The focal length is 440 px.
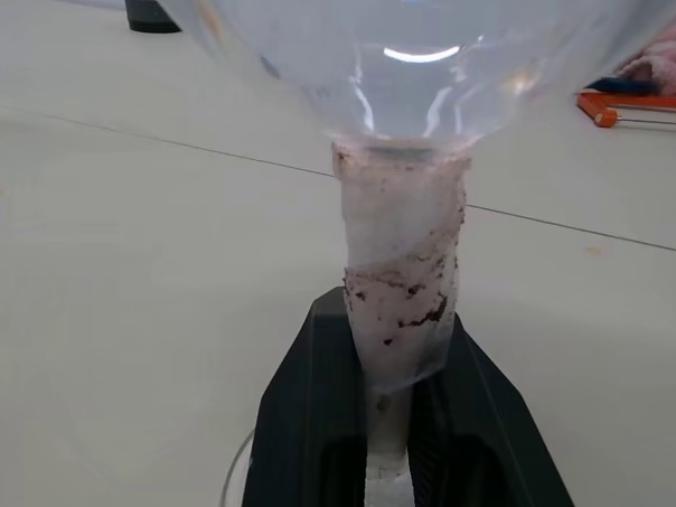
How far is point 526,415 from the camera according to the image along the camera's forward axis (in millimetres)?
62

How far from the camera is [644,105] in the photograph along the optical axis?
0.354 m

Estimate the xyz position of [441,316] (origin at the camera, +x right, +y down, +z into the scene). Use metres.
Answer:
(0.014, 0.009, 0.062)

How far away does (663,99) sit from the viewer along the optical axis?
36.2 centimetres

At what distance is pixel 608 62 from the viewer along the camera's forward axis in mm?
76

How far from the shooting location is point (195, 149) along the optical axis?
25.9 cm

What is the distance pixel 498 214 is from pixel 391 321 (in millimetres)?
166

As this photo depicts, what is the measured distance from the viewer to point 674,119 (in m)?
0.342

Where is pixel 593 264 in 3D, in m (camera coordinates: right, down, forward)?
(0.105, 0.005, 0.182)

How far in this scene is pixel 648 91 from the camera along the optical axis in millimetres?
380

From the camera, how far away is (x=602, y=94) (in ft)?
1.192

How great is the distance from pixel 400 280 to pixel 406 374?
1.6 centimetres

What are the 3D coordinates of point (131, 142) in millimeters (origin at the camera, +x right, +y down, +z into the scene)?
(-126, -67, 265)

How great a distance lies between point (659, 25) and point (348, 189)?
0.062 metres

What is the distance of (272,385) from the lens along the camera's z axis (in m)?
0.063

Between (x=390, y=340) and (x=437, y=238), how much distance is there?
0.63 inches
